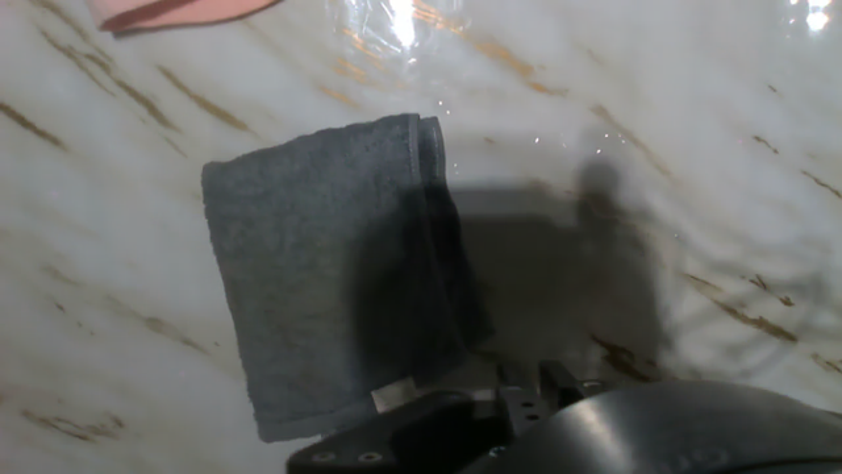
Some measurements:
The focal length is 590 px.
(1) Estimate the cloth at (322, 263)'s real width, not how big it looks in the image. [m] Answer in JSON.
Solution: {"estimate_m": 0.16}
(2) Looking at this photo, what's the depth of the table at (105, 329) in m? Answer in JSON.
Solution: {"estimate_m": 0.43}
(3) The cloth at (322, 263) is how far from the camera in m? Answer in JSON.
Solution: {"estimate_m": 0.38}
